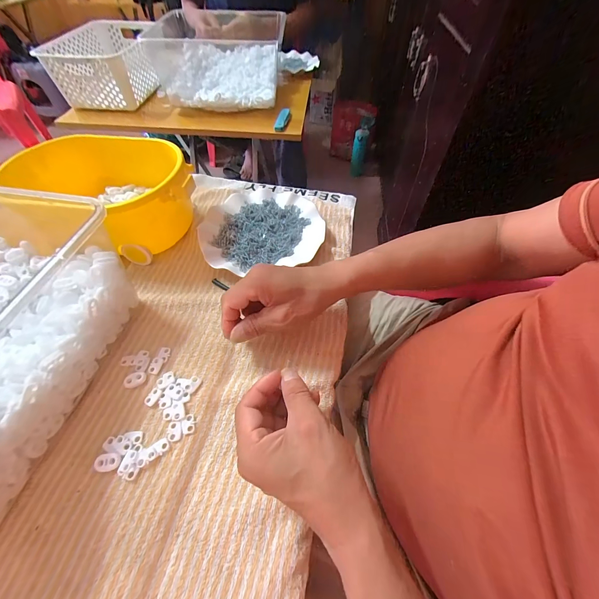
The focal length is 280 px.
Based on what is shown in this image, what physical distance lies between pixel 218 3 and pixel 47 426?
145.9cm

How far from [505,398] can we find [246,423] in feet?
0.64

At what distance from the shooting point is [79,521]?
24.6 centimetres

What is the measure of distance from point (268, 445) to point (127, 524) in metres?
0.16

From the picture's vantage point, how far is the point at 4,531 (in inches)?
9.61

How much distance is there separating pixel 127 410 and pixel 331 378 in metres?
0.22

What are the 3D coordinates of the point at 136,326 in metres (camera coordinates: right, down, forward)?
(-0.204, 0.033, 0.354)

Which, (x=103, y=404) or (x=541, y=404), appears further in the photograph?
(x=103, y=404)

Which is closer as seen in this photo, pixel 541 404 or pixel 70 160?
pixel 541 404

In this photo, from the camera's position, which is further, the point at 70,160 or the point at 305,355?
the point at 70,160

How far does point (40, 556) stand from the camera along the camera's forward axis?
9.24 inches

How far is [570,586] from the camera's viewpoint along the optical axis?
6.05 inches

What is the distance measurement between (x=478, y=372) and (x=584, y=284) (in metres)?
0.10

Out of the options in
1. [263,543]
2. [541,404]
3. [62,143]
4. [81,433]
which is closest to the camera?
[541,404]

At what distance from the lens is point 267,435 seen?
215mm

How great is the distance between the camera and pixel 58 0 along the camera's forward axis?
5.036ft

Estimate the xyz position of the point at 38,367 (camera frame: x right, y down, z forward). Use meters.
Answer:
(-0.223, 0.058, 0.243)

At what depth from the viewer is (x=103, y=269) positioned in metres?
0.29

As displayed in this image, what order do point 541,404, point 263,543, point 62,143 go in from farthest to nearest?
point 62,143, point 263,543, point 541,404

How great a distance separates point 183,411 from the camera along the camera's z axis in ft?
0.96

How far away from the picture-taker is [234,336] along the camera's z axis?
294 mm

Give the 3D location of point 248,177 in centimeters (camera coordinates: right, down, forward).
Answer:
(-26.3, -62.8, 146.5)

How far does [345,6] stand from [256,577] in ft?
6.78
